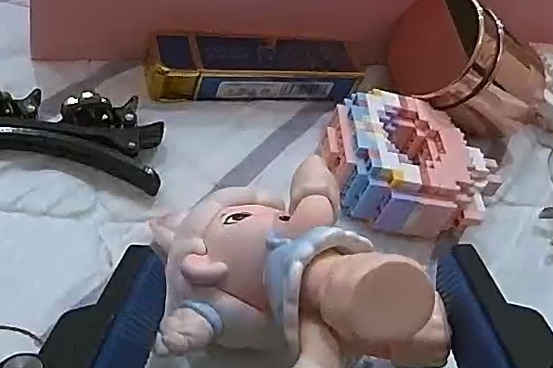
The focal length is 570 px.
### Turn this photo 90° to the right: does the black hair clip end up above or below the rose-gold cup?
Above

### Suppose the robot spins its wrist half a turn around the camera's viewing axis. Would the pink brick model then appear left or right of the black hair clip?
Left

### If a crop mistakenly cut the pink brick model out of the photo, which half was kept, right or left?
Left

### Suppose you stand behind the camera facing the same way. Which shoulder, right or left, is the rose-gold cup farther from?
Left

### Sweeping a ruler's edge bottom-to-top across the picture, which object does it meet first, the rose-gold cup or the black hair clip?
The black hair clip

